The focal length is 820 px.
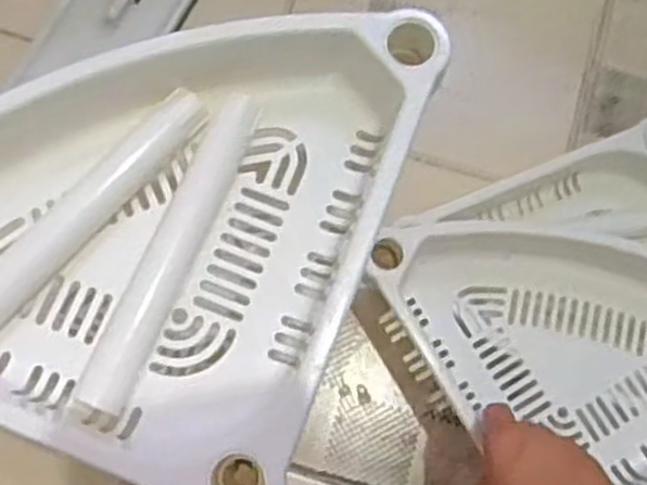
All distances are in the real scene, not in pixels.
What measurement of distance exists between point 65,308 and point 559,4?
1.984 ft

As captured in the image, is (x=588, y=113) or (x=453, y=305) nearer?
(x=453, y=305)

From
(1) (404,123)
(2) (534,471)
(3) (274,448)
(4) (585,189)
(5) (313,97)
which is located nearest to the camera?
(3) (274,448)

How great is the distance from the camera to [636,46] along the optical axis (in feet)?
2.707

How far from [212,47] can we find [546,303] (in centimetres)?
38.5

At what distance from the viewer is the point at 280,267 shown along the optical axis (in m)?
0.465

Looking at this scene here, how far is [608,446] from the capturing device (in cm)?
68.4

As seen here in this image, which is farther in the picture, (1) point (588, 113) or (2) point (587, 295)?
(1) point (588, 113)

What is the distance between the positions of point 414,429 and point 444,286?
13.0 cm

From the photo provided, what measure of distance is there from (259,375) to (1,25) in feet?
1.683

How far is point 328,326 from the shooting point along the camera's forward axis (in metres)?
0.414

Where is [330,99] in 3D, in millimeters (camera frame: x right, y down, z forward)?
(4, -85, 486)

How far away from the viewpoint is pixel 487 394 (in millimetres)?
680

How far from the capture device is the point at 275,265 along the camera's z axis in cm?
46.5

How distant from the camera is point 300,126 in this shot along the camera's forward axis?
1.582ft

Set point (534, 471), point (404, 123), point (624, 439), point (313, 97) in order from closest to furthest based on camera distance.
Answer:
point (404, 123) < point (313, 97) < point (534, 471) < point (624, 439)

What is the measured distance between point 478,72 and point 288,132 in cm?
40.3

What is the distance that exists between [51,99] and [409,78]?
0.199 metres

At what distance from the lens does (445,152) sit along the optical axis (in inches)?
32.27

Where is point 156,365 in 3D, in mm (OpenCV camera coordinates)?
(-91, 67, 447)

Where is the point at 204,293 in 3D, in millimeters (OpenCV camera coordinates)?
(-67, 29, 459)

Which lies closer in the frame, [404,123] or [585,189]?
[404,123]

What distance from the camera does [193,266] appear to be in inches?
18.18
